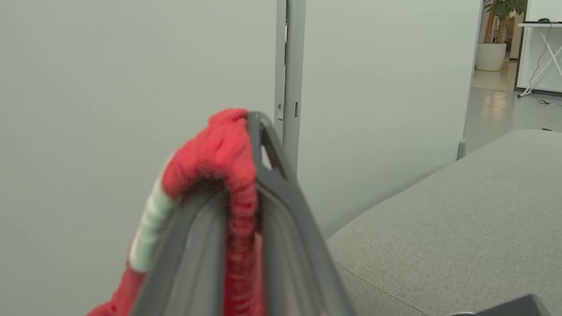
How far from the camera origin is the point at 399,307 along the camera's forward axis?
51.5 centimetres

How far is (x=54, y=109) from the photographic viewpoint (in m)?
0.479

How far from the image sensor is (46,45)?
444mm

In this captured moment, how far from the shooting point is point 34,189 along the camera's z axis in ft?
1.617

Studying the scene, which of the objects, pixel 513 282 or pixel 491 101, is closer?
pixel 513 282

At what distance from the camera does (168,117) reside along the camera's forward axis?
615 mm

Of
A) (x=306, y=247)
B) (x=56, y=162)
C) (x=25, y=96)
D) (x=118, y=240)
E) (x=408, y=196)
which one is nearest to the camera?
(x=306, y=247)

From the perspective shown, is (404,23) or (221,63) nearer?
(221,63)

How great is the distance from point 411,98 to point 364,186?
31.5cm

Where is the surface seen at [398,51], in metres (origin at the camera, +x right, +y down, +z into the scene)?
(0.334, -0.304, 1.063)

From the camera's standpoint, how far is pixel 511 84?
4.194 m

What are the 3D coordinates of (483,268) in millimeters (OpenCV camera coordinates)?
(263, 142, 538)

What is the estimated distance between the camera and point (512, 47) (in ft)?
13.836

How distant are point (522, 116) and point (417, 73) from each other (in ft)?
8.197

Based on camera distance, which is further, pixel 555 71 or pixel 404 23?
pixel 555 71

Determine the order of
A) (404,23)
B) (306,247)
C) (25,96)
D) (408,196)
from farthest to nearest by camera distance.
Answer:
(404,23), (408,196), (25,96), (306,247)

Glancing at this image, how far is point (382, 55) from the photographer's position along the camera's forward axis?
1.016m

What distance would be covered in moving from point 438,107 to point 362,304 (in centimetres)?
97.2

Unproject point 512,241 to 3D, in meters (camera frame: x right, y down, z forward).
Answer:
(0.333, 0.118, 0.593)

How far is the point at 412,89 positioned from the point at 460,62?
1.079ft

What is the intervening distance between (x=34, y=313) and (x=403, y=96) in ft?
3.430

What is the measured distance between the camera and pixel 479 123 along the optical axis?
9.825 feet

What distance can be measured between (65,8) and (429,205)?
0.665 meters
